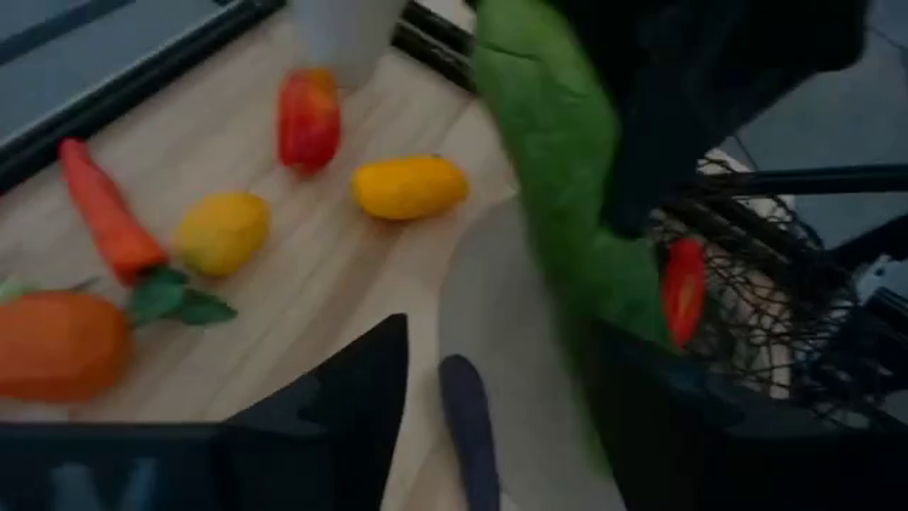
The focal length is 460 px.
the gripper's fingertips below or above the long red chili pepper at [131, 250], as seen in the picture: below
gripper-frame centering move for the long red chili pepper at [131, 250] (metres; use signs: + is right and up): [-0.244, -0.049]
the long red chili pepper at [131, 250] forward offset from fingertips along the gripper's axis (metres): 0.210
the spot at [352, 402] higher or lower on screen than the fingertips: lower
